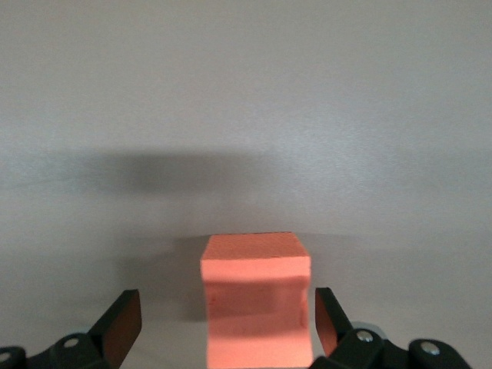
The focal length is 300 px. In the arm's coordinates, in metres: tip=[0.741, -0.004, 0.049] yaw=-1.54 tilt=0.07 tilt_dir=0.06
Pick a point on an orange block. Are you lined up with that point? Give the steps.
Orange block: pixel (256, 300)
Going straight down, the gripper lands at: (228, 294)
Offset right in the image: about 0.016 m
Offset up in the image: about -0.003 m
Image right, in the arm's axes = (cos(yaw), sin(yaw)) = (cos(-1.54), sin(-1.54)) = (0.031, -1.000)
Image up, in the arm's axes = (-sin(yaw), cos(yaw)) = (1.000, 0.031)
Move = offset right * image right + offset up * image up = 0.016 * (0.031, -1.000) + (-0.003) * (1.000, 0.031) = (-0.003, -0.016) m
New position = tip + move = (0.741, -0.004) + (-0.003, -0.016) = (0.738, -0.020) m
Distance to move = sqrt((-0.003)^2 + (-0.016)^2) = 0.016 m
Lined up (within 0.02 m)? 0.016 < 0.02, so yes
